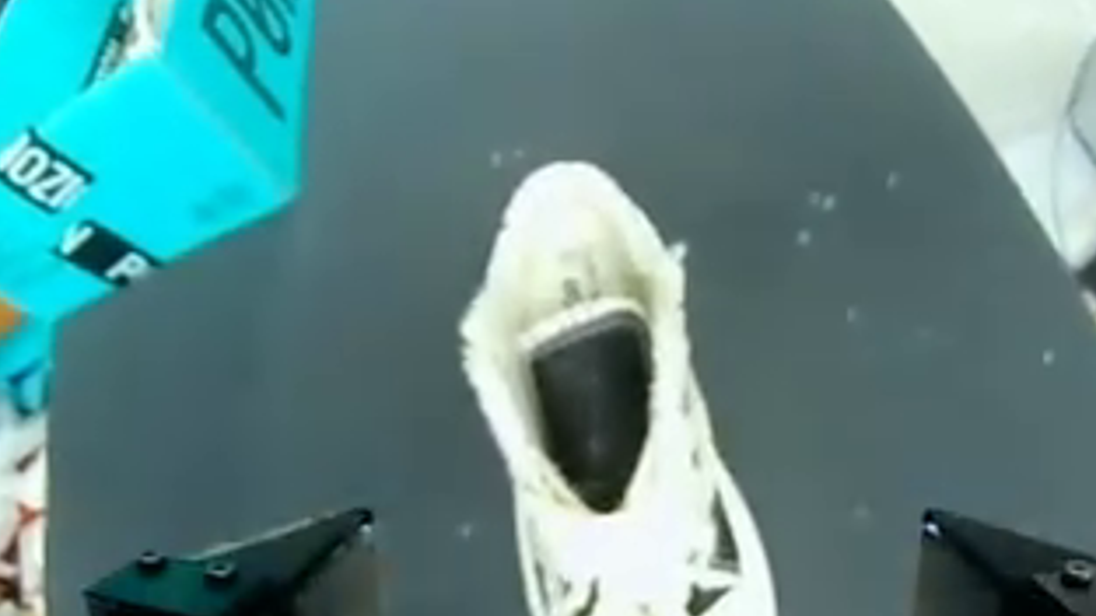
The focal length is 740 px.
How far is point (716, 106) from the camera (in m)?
0.423
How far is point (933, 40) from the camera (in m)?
1.350
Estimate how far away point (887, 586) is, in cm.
28.9
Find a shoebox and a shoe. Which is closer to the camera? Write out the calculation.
Shoebox: pixel (50, 204), depth ≈ 36.6 cm
Shoe: pixel (649, 596), depth ≈ 24.2 cm
Comparison: 24.2 < 36.6
Closer: shoe
